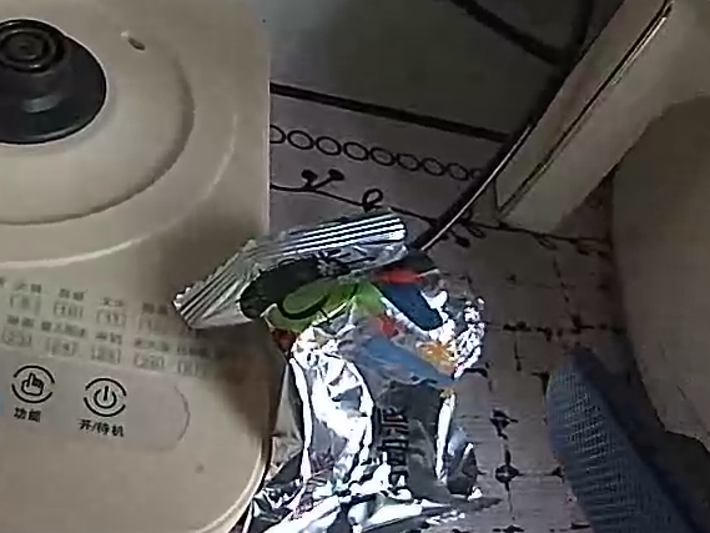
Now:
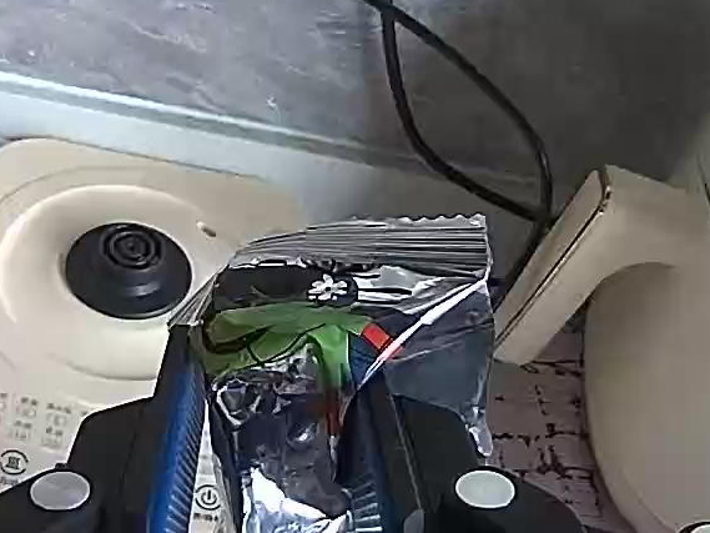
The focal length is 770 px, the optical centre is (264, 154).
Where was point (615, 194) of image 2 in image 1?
out of view
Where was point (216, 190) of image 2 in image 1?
out of view
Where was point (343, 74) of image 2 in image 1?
out of view
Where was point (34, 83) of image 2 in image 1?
out of view
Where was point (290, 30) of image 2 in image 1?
out of view
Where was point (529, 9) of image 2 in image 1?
out of view
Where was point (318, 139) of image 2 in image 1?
out of view
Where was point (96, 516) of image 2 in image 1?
on the gripper
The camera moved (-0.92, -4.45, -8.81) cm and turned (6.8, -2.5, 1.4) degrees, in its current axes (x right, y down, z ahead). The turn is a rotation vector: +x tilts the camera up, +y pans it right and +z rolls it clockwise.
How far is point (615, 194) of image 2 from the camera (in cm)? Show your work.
Same point in image 1: out of view, so can't triangulate
Depth ≈ 29.2 cm
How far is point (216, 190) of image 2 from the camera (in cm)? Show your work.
Same point in image 1: out of view, so can't triangulate
Depth ≈ 39.5 cm
